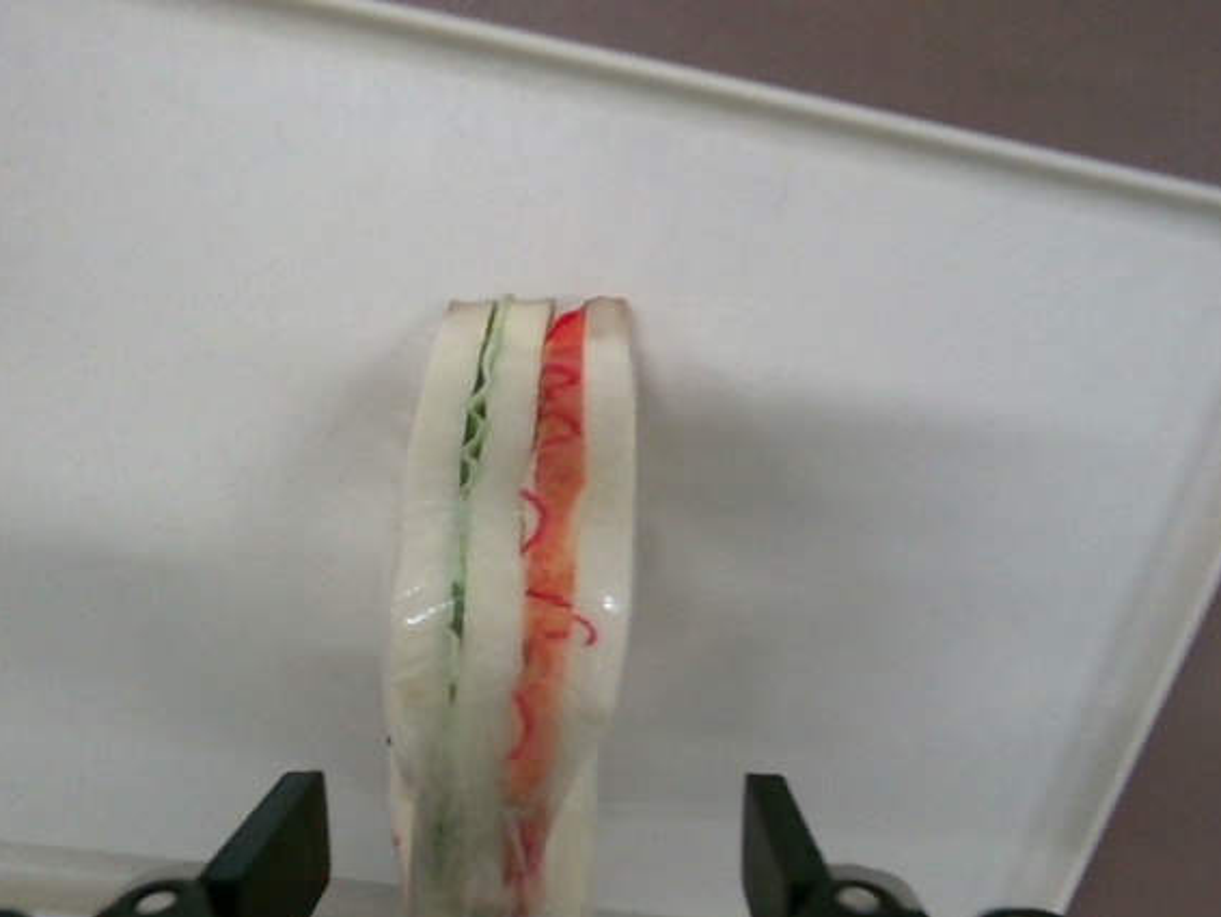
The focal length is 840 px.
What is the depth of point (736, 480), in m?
0.232
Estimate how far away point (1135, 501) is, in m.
0.241
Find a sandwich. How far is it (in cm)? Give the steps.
Pixel: (510, 648)
Opposite edges: (388, 655), (620, 677)
Size in the image = sqrt((620 - 388)^2 + (677 - 655)^2) = 233 px
Real size: about 4.3 cm
Depth = focal length * real size / size in the image = 840 * 4.3 / 233 = 15.5 cm
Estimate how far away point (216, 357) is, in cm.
21.3
